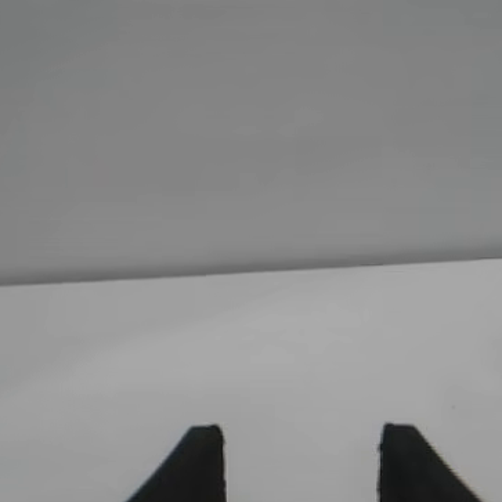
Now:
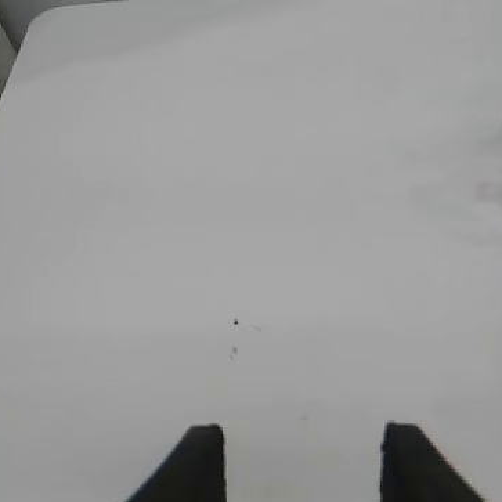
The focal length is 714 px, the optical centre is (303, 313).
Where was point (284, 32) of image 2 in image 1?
[264, 390]
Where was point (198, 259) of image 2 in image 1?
out of view
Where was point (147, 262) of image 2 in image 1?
out of view
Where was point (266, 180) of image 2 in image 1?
out of view
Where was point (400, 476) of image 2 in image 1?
on the gripper
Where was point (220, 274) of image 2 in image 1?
out of view
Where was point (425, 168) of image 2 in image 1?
out of view
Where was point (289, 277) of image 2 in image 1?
out of view
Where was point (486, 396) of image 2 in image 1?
out of view
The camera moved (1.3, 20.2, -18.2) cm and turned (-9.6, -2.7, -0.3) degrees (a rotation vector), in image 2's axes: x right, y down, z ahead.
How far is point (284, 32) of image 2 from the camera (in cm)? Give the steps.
In image 1: (264, 390)
Lens distortion: small
Corrected for the turn = (264, 390) rotated by (9.6, 2.7, 0.3) degrees = (298, 270)
Disparity in y = 270 - 32 = 238 px
Pixels from centre = 270 - 313 = -43 px
Depth = (focal length * move down - pixels from centre * move ahead) / disparity = (714 * 20.2 - (-43) * (-18.2)) / 238 = (14422.8 - 782.6) / 238 = 13640.2 / 238 = 57.3 cm
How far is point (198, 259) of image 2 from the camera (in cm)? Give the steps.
In image 1: out of view, so can't triangulate
Depth ≈ 45.1 cm
